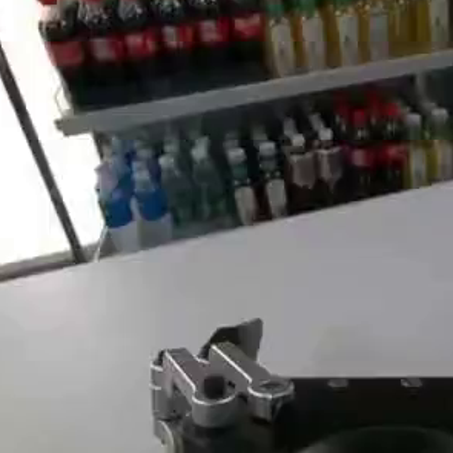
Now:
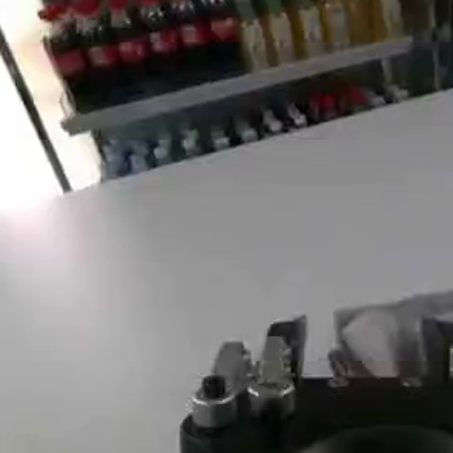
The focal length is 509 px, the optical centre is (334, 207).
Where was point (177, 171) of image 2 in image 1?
[195, 255]
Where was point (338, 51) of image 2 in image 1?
[375, 61]
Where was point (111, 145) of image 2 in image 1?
[111, 144]
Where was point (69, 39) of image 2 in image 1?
[69, 25]
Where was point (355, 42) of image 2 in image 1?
[395, 51]
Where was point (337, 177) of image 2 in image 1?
[438, 311]
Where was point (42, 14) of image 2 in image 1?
out of view
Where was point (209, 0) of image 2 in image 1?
out of view
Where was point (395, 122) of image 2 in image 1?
out of view
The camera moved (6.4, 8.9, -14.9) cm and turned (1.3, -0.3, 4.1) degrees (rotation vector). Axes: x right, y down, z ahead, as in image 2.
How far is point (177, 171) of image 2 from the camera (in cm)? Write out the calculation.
Same point in image 1: (195, 255)
Lens distortion: small
Corrected for the turn = (195, 255) rotated by (-1.3, 0.3, -4.1) degrees = (202, 276)
Shift in y = 276 - 171 = 105 px
Pixels from centre = 276 - 207 = 69 px
Depth = (focal length · move down - pixels from centre · move ahead) / shift = (509 · 8.9 - 69 · (-14.9)) / 105 = (4530.1 - (-1028.1)) / 105 = 5558.2 / 105 = 52.9 cm
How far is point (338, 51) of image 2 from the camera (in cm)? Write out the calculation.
Same point in image 1: (375, 61)
Lens distortion: small
Corrected for the turn = (375, 61) rotated by (-1.3, 0.3, -4.1) degrees = (367, 71)
Shift in x = 367 - 338 = 29 px
Pixels from centre = 367 - 334 = 33 px
Depth = (focal length · move right - pixels from centre · move ahead) / shift = (509 · 6.4 - 33 · (-14.9)) / 29 = (3257.6 - (-491.7)) / 29 = 3749.3 / 29 = 129.3 cm
